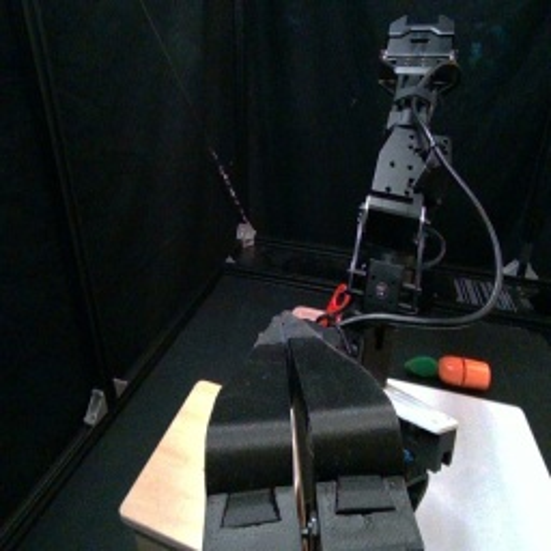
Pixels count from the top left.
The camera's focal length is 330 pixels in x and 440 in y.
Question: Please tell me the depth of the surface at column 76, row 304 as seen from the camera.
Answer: about 38.4 cm

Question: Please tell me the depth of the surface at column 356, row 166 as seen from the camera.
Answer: about 77.1 cm

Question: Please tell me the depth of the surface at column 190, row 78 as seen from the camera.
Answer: about 56.7 cm

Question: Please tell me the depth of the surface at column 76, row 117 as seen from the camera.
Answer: about 36.5 cm

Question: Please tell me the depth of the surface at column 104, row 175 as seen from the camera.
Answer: about 40.7 cm

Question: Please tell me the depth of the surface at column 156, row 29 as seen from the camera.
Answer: about 47.9 cm

